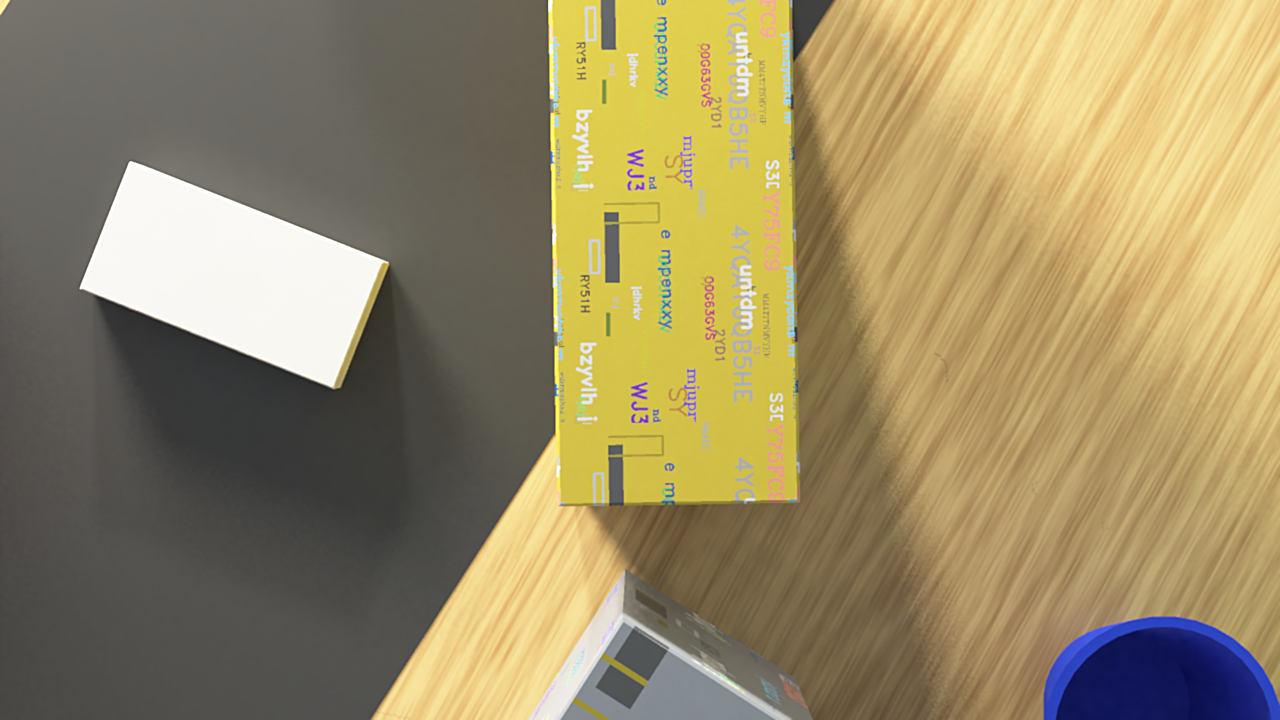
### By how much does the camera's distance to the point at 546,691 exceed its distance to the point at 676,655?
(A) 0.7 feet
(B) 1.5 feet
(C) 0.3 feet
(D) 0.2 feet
(A)

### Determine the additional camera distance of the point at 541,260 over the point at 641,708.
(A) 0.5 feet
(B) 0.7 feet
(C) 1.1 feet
(B)

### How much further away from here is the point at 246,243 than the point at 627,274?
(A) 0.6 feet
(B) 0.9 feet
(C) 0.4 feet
(A)

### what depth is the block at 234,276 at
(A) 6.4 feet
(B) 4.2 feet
(B)

